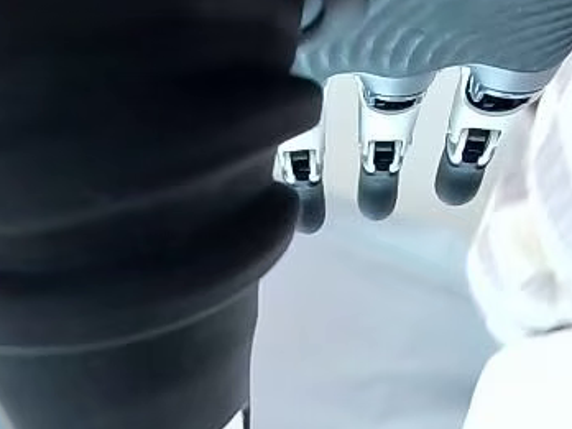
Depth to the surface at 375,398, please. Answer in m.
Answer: ~1.281 m.
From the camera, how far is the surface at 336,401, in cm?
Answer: ~130.4 cm.
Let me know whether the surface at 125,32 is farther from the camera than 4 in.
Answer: No.
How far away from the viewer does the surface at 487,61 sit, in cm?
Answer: ~8.1 cm.
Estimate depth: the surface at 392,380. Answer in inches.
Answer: ~50.4 in.
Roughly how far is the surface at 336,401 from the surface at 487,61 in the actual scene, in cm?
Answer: ~133.6 cm.
